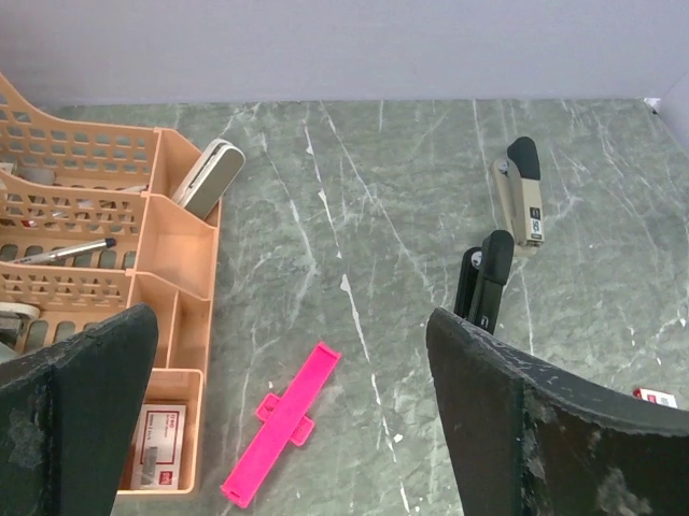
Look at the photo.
(1) Is the spot at 439,104 nearer to the camera than the spot at 410,290, or the other way round?
Solution: spot at 410,290
(2) I'm trying to figure out if the spot at 377,254 or the spot at 612,91 is closer to the camera. Which?
Solution: spot at 377,254
(3) i need the depth for the spot at 447,126
(Unit: centimetres) Number only.
Solution: 67.6
(4) In this image, which is closer: the spot at 55,367 or the spot at 97,194?
Solution: spot at 55,367
(5) Taking depth into account, what's the distance between the spot at 612,91 and the spot at 377,254? (Unit: centimetres) Number only.
Solution: 54.9
(6) How distant is the spot at 410,290 from the spot at 55,367? (Unit: centimetres) Number only.
Solution: 45.2
